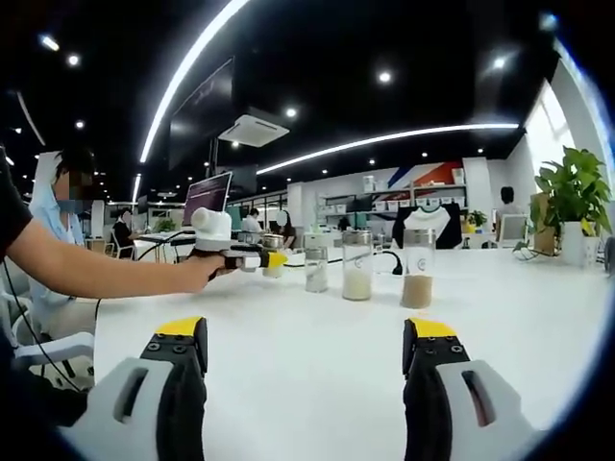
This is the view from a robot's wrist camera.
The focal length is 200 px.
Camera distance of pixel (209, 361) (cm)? ~15.5 cm
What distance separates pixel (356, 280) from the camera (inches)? ~12.9 in
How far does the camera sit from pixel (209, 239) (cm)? ~31.1 cm
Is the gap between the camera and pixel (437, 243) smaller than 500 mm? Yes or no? no
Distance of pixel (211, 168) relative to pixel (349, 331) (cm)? ~89.0 cm
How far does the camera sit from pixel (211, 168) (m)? ~0.839 m
